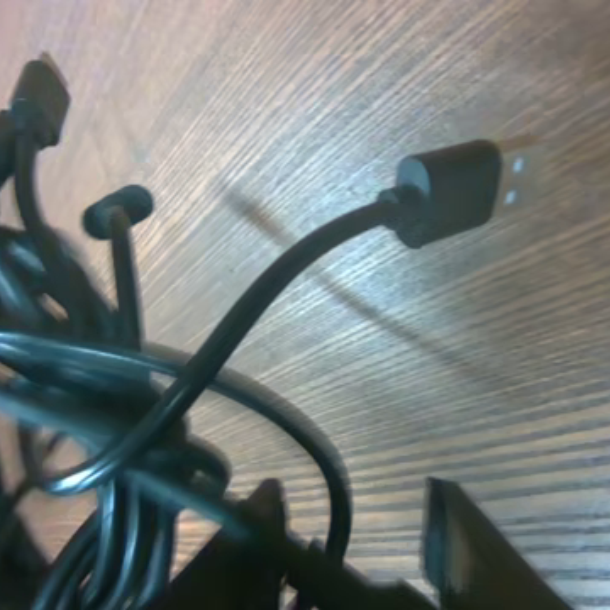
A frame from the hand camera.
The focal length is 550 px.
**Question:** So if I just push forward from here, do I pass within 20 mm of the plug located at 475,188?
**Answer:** no

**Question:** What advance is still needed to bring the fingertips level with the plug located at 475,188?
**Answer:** approx. 0.070 m

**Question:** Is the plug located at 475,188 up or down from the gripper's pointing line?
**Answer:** up

